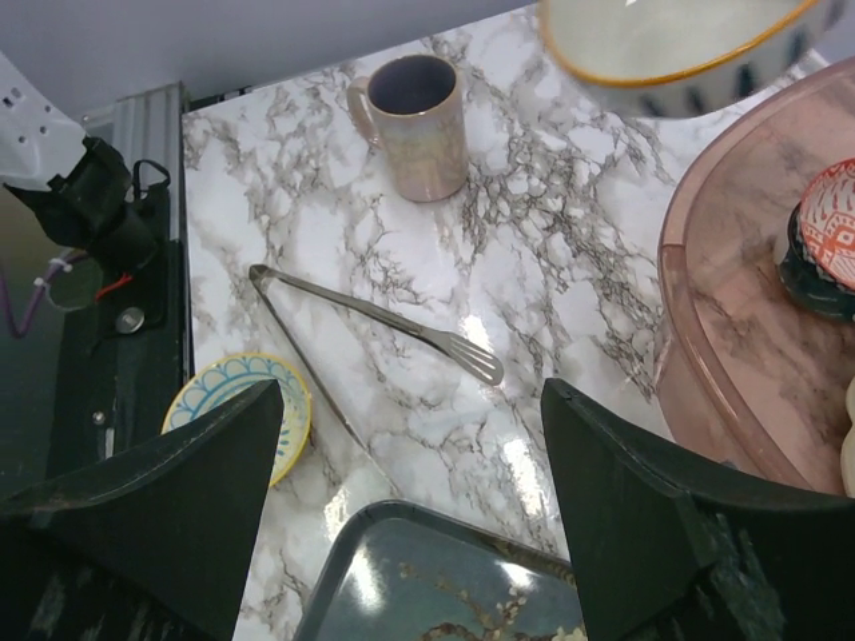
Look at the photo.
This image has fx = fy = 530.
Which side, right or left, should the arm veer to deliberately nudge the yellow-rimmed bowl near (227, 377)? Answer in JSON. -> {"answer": "left"}
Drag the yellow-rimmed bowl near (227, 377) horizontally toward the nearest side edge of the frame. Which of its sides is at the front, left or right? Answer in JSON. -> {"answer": "left"}
